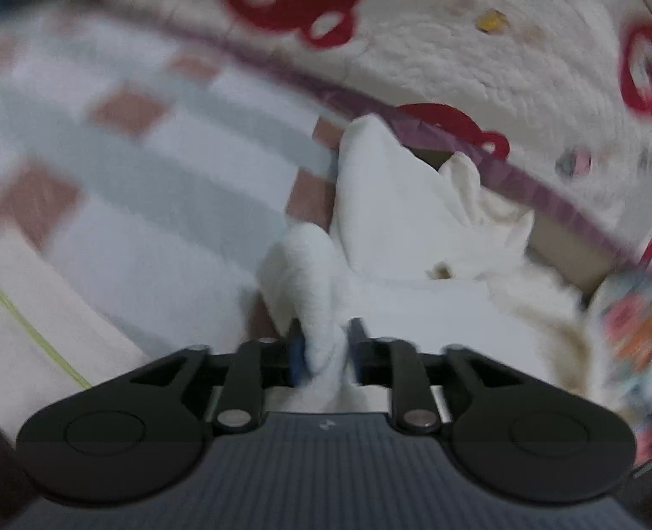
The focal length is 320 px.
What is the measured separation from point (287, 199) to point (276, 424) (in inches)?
8.68

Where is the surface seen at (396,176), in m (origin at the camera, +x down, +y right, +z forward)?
(-0.086, 0.069, 0.294)

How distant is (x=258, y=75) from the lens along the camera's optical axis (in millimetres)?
367

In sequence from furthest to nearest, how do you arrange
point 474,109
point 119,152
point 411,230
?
1. point 474,109
2. point 411,230
3. point 119,152

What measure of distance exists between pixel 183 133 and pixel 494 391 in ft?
0.932

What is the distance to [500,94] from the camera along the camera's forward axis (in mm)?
354

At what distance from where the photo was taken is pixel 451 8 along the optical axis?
28.3 cm

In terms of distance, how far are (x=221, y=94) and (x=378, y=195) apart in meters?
0.210

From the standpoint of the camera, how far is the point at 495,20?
0.916 feet

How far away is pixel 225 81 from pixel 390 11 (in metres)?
0.231

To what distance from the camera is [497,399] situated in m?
0.064

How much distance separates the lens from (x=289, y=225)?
247mm

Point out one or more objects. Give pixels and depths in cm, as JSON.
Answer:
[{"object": "purple-edged quilt", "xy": [513, 66], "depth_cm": 32.0}, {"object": "white garment", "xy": [407, 228], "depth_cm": 26.5}]

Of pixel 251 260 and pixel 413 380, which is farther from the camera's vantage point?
pixel 251 260

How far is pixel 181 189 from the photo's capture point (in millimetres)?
211

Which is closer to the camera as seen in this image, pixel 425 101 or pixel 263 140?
pixel 263 140

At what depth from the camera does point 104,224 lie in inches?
6.47

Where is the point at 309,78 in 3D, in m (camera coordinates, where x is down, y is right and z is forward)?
(-0.261, -0.023, 0.389)
